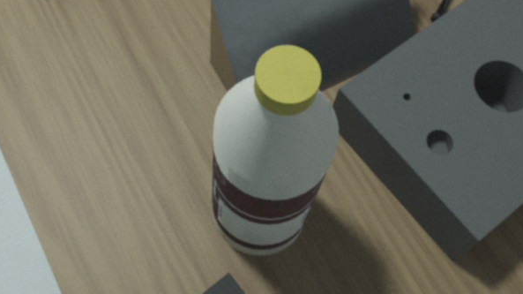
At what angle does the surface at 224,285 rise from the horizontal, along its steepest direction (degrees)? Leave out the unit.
0

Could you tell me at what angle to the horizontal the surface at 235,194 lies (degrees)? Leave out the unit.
90

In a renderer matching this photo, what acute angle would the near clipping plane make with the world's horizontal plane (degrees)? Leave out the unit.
23

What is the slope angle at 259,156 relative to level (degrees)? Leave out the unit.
63

